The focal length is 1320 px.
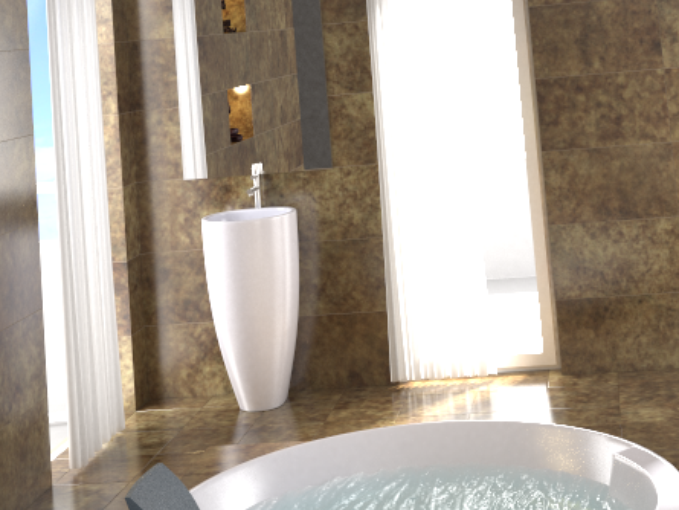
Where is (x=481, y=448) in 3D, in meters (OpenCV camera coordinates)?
(0.55, 0.71, 5.41)

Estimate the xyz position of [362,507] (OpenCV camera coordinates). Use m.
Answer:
(0.09, 0.85, 5.08)

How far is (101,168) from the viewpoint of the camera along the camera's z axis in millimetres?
6396

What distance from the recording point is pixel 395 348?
269 inches

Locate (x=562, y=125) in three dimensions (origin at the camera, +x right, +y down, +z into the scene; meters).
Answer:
(1.09, -0.61, 6.53)

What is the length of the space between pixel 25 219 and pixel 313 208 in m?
1.62

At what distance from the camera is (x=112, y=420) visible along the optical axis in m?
6.52

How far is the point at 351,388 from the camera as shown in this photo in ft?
22.8

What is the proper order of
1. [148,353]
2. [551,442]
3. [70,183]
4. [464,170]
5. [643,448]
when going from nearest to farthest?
[643,448]
[551,442]
[70,183]
[464,170]
[148,353]

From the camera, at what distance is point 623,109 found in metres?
6.46

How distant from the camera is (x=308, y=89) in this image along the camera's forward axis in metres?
6.73

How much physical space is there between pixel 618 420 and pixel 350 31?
2.23 m

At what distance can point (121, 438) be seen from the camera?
654 cm

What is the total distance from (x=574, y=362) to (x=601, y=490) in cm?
179

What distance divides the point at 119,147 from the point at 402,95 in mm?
1422

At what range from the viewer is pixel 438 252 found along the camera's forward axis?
6752 millimetres

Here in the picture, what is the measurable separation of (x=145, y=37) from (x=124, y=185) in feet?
2.45

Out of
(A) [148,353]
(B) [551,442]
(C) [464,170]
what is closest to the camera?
(B) [551,442]

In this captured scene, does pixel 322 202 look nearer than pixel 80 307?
No

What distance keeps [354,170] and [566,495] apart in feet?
7.51

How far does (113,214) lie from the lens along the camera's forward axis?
682 centimetres

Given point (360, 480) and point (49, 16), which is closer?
point (360, 480)
